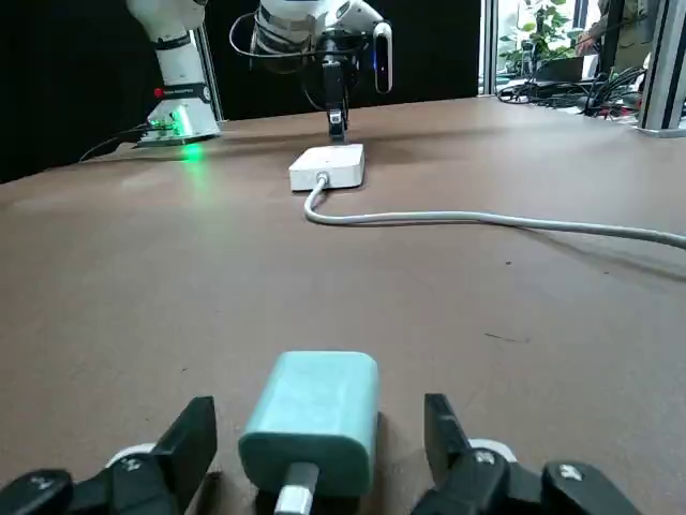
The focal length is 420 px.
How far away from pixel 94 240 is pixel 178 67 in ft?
2.848

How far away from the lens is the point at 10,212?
55.6cm

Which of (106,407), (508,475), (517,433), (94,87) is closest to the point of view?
(508,475)

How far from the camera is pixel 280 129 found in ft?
4.151

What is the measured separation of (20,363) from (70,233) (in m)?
0.266

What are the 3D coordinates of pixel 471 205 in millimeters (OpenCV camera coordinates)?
(121, -52, 397)

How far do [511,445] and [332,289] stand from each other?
0.479 feet

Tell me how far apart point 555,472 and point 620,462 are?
0.202 ft

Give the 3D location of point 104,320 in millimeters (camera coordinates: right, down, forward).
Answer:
(-150, 38, 257)

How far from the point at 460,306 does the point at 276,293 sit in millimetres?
115

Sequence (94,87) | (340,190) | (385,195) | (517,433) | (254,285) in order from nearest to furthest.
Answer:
(517,433) < (254,285) < (385,195) < (340,190) < (94,87)

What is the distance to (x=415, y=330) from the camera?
216 millimetres

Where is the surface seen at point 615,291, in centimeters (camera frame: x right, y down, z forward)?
(15.2, 1.8, 23.1)

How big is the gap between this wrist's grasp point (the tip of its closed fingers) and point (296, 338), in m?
0.068

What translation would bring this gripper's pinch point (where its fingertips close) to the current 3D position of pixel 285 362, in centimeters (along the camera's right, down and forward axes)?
(-1.4, -1.5, 0.3)

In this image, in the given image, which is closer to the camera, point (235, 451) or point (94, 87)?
point (235, 451)

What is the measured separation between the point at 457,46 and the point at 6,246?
65.18 inches

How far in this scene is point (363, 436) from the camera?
0.127m

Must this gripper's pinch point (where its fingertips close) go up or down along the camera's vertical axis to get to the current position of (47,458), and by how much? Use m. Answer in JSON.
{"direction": "down", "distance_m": 0.022}

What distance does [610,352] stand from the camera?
185 millimetres

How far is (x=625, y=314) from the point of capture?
8.26 inches

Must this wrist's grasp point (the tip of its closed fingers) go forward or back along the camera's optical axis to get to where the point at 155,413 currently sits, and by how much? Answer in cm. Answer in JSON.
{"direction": "forward", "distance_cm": 2.1}

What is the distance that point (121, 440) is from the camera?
0.164 m

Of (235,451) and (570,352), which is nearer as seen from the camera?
(235,451)

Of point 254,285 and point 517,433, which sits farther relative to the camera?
point 254,285

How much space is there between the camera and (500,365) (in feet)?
0.607

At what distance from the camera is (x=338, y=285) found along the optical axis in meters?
0.271
